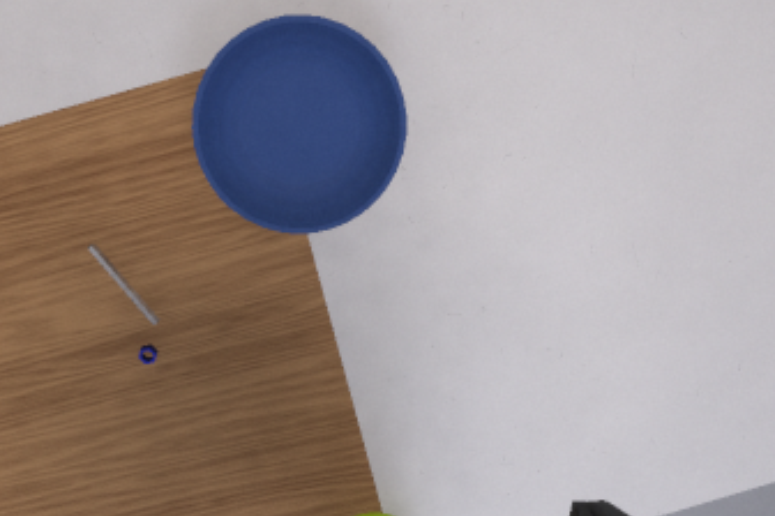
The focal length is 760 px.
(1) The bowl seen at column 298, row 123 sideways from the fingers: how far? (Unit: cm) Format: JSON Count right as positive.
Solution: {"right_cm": 0.5}
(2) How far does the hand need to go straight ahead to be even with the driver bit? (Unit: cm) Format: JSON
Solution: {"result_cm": 28.6}
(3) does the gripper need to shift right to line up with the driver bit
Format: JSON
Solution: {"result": false}
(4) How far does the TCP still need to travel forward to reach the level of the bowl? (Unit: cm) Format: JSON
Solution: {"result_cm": 29.1}
